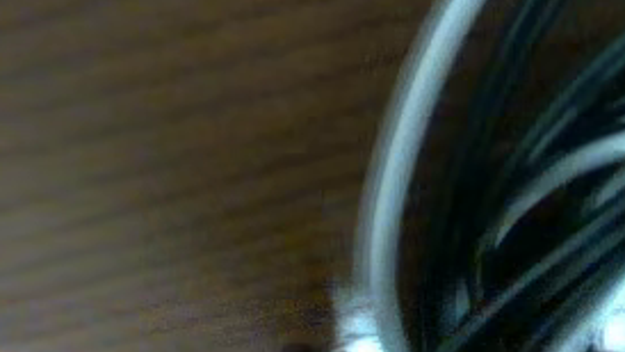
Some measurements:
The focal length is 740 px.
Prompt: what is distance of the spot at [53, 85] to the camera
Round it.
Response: 3 inches

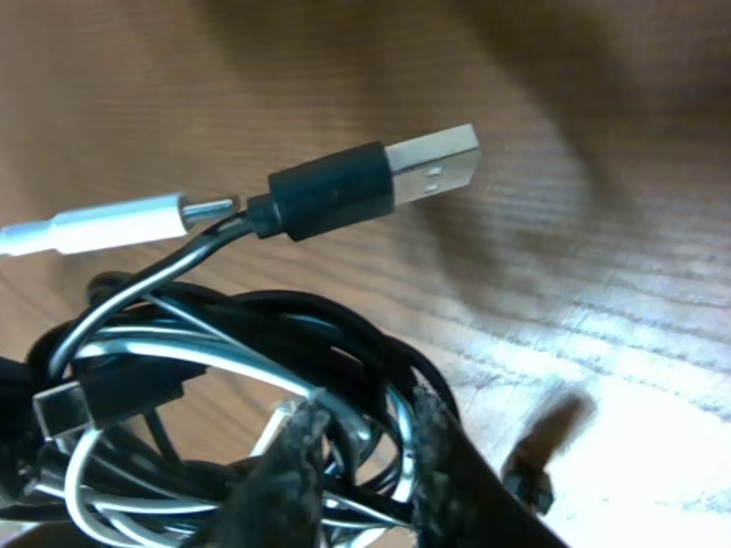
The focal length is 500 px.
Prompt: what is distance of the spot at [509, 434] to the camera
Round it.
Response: 7 inches

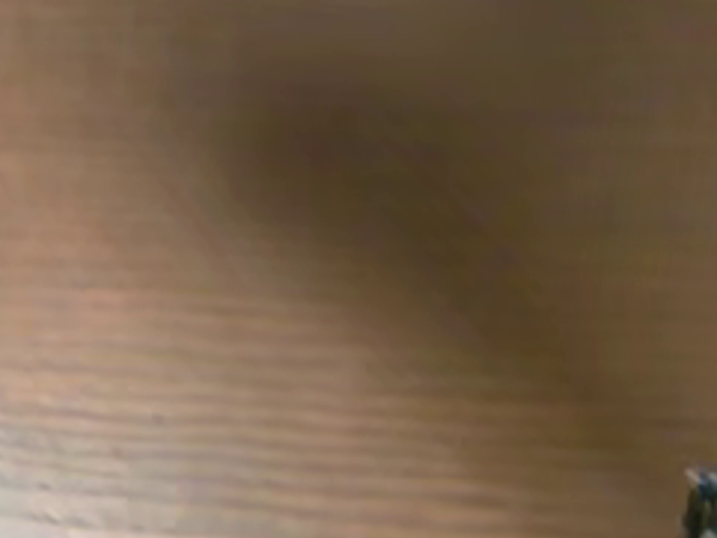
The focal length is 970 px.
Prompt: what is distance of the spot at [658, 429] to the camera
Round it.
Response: 10 inches

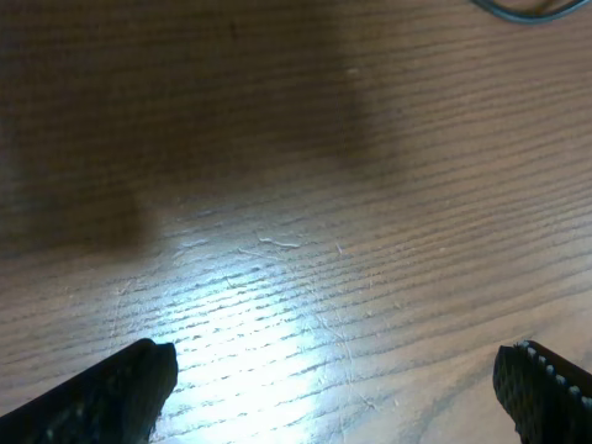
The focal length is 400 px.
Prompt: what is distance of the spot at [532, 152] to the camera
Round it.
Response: 6 inches

